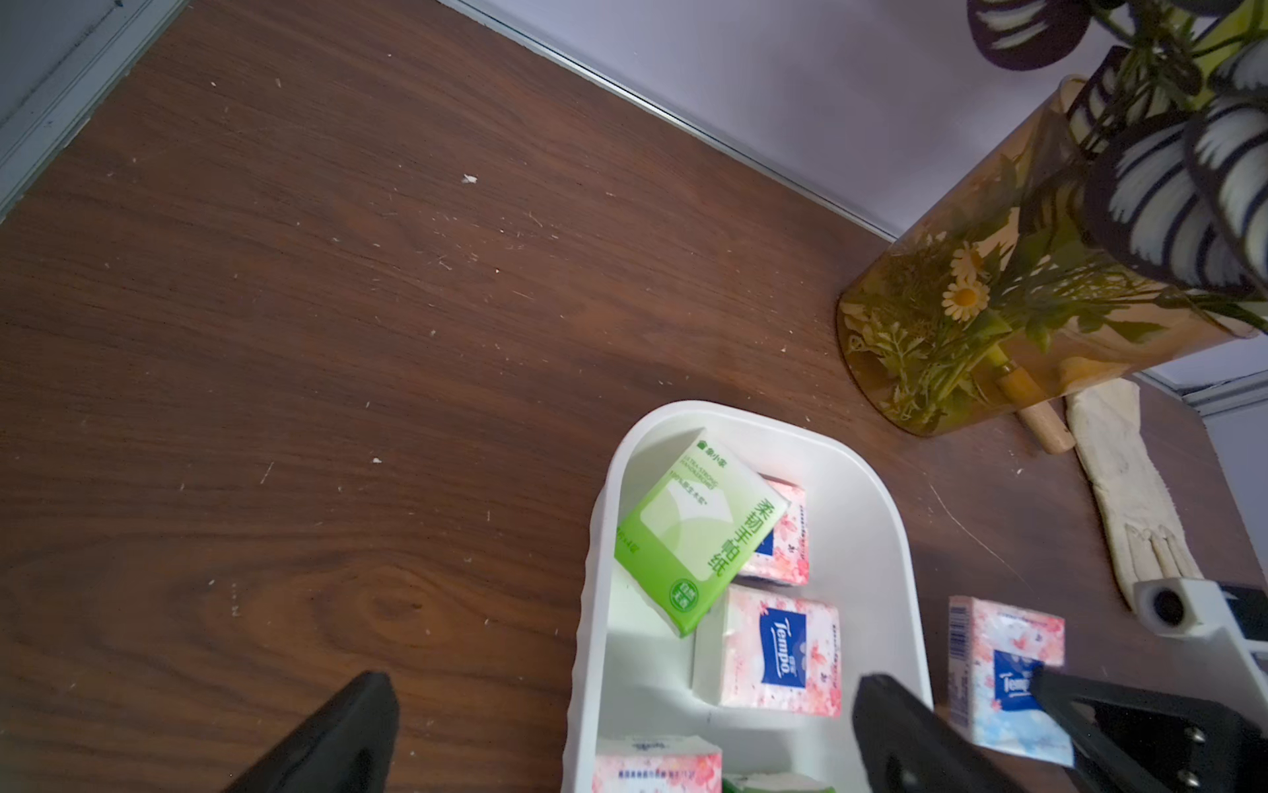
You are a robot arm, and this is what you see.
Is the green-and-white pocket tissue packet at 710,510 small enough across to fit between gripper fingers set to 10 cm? Yes
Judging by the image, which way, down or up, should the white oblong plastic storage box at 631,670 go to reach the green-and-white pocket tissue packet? Up
